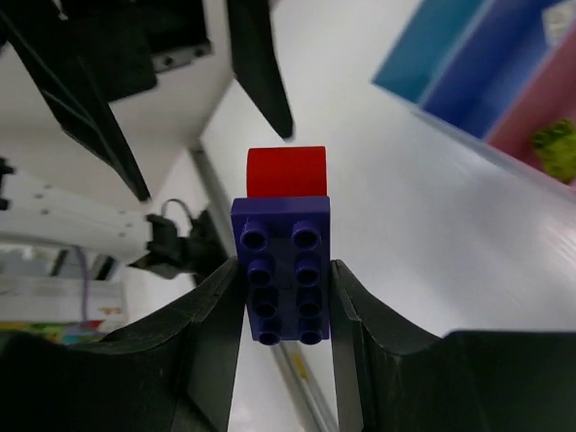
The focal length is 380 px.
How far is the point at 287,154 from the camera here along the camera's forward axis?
0.500ft

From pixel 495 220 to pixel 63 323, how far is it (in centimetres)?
87.1

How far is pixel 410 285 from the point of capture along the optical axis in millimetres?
399

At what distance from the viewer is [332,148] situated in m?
0.527

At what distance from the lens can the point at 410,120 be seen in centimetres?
43.9

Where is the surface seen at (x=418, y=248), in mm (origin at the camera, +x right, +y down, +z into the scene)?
(139, 35, 400)

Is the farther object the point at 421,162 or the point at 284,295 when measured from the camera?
the point at 421,162

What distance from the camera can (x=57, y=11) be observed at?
0.535 ft

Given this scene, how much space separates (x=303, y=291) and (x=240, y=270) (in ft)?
0.076

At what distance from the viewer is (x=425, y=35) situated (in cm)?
39.5

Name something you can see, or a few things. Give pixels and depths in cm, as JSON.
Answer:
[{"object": "yellow-green lego", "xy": [558, 141], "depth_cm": 30.0}, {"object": "red brick", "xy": [286, 170], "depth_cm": 15.1}, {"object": "blue brick", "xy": [280, 268], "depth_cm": 13.0}]

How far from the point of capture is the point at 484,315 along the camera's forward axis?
338 mm

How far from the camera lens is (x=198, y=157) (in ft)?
2.704

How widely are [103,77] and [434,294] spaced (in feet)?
1.103

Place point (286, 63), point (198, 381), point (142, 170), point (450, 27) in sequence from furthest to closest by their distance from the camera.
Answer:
1. point (142, 170)
2. point (286, 63)
3. point (450, 27)
4. point (198, 381)

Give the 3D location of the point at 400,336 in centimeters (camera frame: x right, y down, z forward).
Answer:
(2.2, 2.3, 7.3)

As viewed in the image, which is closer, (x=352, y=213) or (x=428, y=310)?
(x=428, y=310)

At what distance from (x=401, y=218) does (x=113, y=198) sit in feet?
2.242
